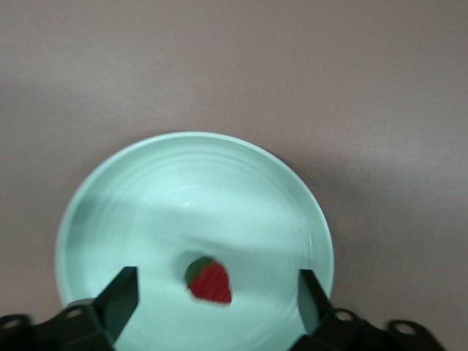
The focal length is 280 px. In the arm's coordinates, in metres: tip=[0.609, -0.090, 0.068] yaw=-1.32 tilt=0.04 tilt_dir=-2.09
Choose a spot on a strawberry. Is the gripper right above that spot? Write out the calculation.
Strawberry: pixel (207, 279)
Going straight down, the gripper lands at: (221, 248)
Offset right in the picture ≈ -0.010 m
Offset up in the picture ≈ -0.014 m
Picture right, in the arm's axes = (cos(yaw), sin(yaw)) = (cos(-1.32), sin(-1.32)) = (0.248, -0.969)
Picture up, in the arm's axes = (-sin(yaw), cos(yaw)) = (0.969, 0.248)
Move = offset right * picture right + offset up * picture up = -0.010 * (0.248, -0.969) + (-0.014) * (0.969, 0.248) = (-0.016, 0.006) m
New position = tip + move = (0.609, -0.090) + (-0.016, 0.006) = (0.593, -0.084) m
Length of the move = sqrt((-0.016)^2 + 0.006^2) = 0.017 m
Lined up (within 0.02 m)? 0.017 < 0.02, so yes
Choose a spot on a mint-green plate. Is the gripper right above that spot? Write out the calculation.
Mint-green plate: pixel (179, 197)
Going straight down, the gripper lands at: (221, 248)
Offset right in the picture ≈ -0.032 m
Offset up in the picture ≈ 0.042 m
Picture right, in the arm's axes = (cos(yaw), sin(yaw)) = (cos(-1.32), sin(-1.32)) = (0.248, -0.969)
Picture up, in the arm's axes = (-sin(yaw), cos(yaw)) = (0.969, 0.248)
Move = offset right * picture right + offset up * picture up = -0.032 * (0.248, -0.969) + 0.042 * (0.969, 0.248) = (0.033, 0.041) m
New position = tip + move = (0.609, -0.090) + (0.033, 0.041) = (0.642, -0.049) m
Length of the move = sqrt(0.033^2 + 0.041^2) = 0.053 m
Lined up (within 0.02 m)? 0.053 >= 0.02, so no
